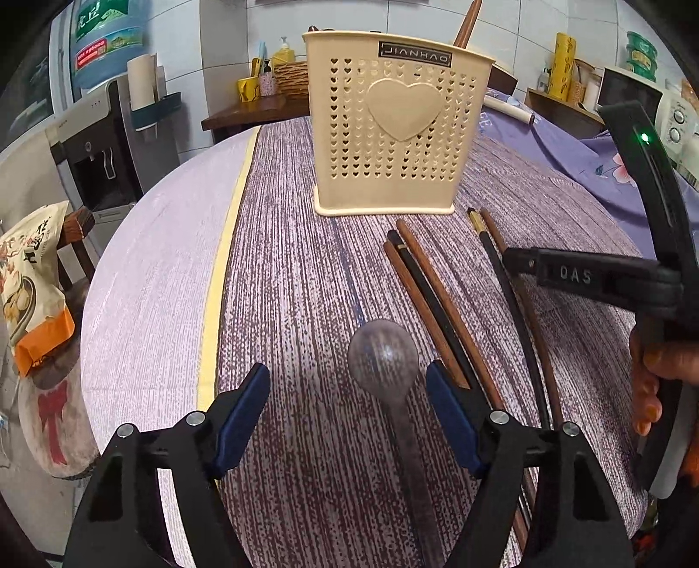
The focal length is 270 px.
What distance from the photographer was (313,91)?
144 millimetres

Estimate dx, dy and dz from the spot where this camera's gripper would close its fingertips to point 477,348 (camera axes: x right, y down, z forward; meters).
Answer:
(0.075, -0.003, 0.011)

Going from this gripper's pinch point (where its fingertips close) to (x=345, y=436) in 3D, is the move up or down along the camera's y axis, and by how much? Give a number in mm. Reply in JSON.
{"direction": "down", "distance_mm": 32}

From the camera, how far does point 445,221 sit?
9.00 inches

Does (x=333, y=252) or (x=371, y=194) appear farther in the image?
(x=371, y=194)

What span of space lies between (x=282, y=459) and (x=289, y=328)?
7.4 cm

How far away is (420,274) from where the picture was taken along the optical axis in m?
0.176

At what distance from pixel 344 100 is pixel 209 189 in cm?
19.7

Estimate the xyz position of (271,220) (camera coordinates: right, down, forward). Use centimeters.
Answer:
(-6.8, -6.4, 22.1)

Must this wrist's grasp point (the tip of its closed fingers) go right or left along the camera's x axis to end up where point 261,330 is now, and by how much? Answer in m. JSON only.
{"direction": "left", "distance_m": 0.051}

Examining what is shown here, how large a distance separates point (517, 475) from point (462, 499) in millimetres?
67

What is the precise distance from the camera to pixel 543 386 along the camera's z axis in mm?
123

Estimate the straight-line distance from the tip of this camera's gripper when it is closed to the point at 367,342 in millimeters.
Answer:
14

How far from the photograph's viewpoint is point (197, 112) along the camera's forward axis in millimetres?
644

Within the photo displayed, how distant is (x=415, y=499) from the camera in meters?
0.091

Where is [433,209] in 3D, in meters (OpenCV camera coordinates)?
(0.079, -0.078, 0.233)

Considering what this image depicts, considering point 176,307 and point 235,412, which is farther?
point 176,307

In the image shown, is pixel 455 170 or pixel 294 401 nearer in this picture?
pixel 294 401

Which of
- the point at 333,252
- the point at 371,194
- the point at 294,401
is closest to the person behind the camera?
the point at 294,401

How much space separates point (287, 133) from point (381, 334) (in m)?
0.399

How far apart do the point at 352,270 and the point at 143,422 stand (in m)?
0.167

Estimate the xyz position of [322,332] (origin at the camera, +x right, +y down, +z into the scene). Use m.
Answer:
(-0.015, 0.022, 0.150)

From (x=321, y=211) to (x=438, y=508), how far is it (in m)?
0.227

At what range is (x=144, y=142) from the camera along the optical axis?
53.2 cm

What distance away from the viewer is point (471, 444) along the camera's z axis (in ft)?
0.209

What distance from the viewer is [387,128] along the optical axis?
0.552ft

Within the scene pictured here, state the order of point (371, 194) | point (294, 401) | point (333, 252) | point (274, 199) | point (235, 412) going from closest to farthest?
point (235, 412), point (294, 401), point (333, 252), point (371, 194), point (274, 199)
